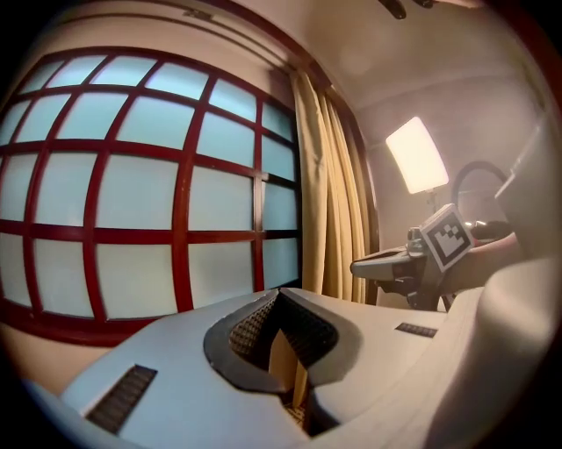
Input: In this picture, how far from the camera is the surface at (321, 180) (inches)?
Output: 21.5
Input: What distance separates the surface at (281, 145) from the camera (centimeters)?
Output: 67.5
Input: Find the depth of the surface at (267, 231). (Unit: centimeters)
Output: 55.9
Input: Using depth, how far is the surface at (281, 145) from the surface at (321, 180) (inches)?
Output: 12.9
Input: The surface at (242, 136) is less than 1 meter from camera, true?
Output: yes
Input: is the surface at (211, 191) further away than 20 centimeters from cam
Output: yes
